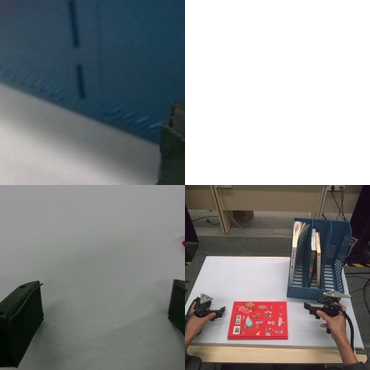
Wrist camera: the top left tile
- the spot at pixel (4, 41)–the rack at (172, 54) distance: 8 centimeters
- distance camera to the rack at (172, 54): 14 centimeters
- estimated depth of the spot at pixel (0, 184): 18 centimeters
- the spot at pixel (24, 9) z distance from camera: 16 centimeters
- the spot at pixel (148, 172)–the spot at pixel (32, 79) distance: 7 centimeters
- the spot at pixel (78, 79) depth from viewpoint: 18 centimeters
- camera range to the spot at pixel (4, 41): 18 centimeters
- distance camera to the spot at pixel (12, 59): 19 centimeters
